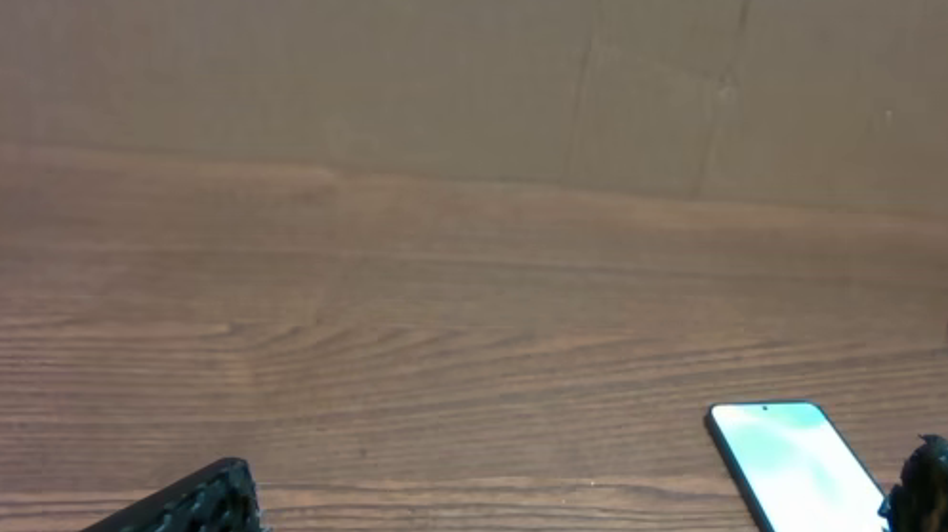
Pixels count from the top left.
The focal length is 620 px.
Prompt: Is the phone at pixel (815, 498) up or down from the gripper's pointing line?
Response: To aim directly at the phone at pixel (815, 498), the end effector must shift, in its own frame, down.

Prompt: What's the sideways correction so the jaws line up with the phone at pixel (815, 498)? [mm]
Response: With respect to the gripper tips, the lateral displacement of the phone at pixel (815, 498) is 131 mm right.

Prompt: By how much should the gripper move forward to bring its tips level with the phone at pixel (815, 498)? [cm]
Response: Along the gripper's pointing direction, the phone at pixel (815, 498) lies ahead of the fingertips by 16.4 cm.

